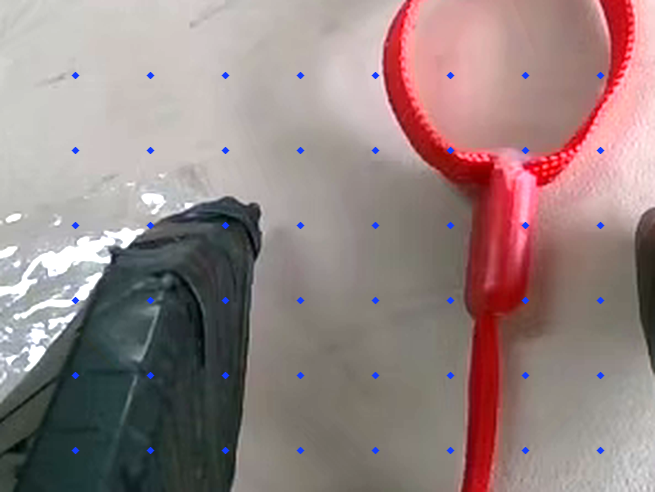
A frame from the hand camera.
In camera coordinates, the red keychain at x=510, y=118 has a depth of 4.4 inches.
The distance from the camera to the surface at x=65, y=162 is 4.6 inches.
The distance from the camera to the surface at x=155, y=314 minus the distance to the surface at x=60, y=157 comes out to -1.7 inches.
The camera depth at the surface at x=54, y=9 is 4.9 inches.
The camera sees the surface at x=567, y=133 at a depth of 4.3 inches.
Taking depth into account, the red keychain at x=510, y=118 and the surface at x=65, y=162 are 2.3 inches apart.
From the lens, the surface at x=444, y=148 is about 4.1 inches away.
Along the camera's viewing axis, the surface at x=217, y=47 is 4.7 inches out.
